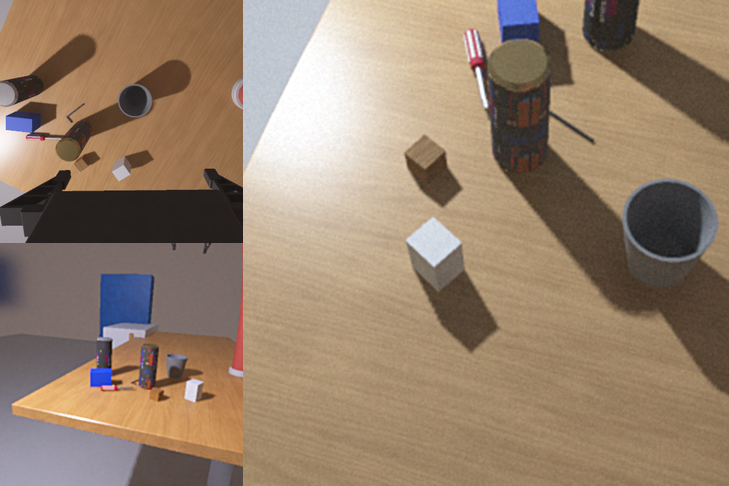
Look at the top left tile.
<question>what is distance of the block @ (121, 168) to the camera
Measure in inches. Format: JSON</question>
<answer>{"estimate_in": 22.6}</answer>
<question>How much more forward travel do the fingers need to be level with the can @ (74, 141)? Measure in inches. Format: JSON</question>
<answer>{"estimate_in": 11.3}</answer>
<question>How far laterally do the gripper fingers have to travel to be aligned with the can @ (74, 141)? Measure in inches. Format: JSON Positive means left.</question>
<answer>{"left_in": 5.1}</answer>
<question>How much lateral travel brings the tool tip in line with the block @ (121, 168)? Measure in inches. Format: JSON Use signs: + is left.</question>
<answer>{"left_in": 1.5}</answer>
